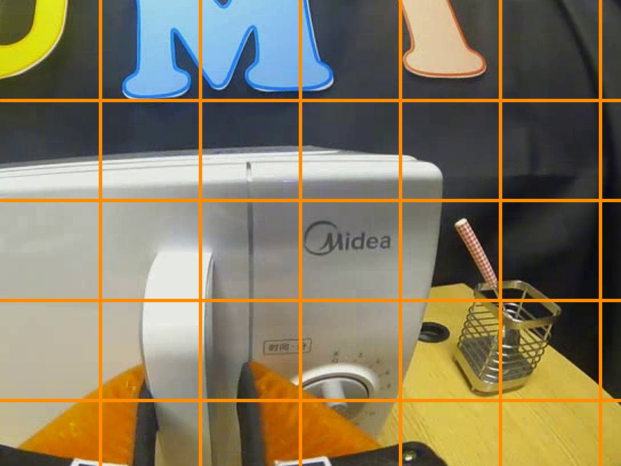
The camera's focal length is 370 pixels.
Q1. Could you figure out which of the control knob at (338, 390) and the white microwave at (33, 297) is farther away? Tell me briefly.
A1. The control knob sits farther back.

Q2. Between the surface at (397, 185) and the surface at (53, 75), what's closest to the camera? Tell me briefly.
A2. Looks like the surface at (397, 185).

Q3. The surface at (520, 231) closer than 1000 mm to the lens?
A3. yes

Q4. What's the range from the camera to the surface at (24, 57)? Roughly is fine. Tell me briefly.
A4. 452 mm from the camera.

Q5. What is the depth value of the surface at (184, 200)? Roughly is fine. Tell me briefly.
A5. About 112 mm.

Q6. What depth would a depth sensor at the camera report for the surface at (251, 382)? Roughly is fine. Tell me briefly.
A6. Approximately 119 mm.

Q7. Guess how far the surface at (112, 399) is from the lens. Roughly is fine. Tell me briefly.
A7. Somewhere near 95 mm.

